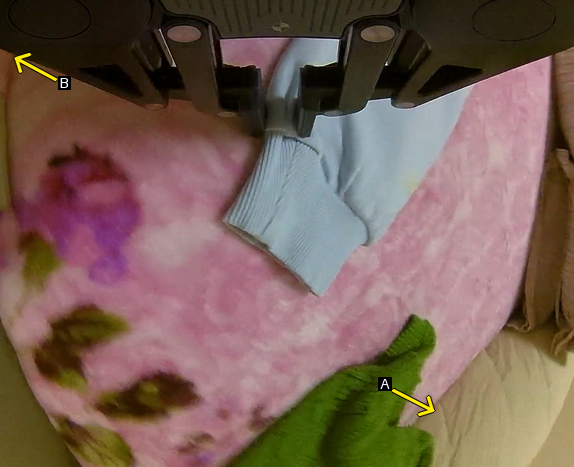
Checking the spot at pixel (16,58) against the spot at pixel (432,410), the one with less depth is the spot at pixel (16,58).
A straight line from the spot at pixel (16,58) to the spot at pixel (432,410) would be 24 inches long.
